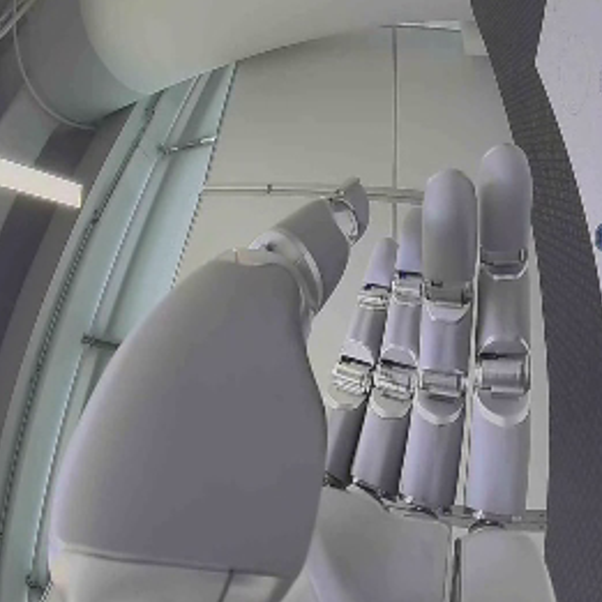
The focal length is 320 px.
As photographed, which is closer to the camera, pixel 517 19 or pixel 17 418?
pixel 517 19

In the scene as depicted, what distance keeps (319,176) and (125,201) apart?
1.33 metres

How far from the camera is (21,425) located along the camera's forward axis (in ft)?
4.37

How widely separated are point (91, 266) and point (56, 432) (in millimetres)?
873

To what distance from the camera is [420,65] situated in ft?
4.65

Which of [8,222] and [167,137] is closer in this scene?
[8,222]

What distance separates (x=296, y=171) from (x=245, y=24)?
0.56 metres

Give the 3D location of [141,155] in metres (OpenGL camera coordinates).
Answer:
(-1.072, 0.796, -1.882)

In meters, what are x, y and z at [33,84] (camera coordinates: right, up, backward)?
(-1.541, 1.024, -1.257)

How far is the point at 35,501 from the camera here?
1.36m

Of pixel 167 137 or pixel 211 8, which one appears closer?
pixel 211 8

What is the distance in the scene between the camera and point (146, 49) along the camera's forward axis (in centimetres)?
118.2

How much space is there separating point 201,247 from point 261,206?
0.31m

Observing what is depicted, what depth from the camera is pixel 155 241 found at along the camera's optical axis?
1766 mm

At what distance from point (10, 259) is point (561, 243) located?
7.923 ft

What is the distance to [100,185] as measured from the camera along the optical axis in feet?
5.39

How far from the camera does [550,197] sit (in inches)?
11.44

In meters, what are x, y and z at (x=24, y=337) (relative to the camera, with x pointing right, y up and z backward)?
(-1.581, -0.167, -1.372)

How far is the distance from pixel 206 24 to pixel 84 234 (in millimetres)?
1262

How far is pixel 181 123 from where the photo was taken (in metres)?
2.04

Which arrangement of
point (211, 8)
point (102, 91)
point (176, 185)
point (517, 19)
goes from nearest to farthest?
1. point (517, 19)
2. point (211, 8)
3. point (102, 91)
4. point (176, 185)

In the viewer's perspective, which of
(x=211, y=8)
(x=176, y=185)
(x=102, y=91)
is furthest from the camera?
(x=176, y=185)

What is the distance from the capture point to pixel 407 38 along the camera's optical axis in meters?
1.44
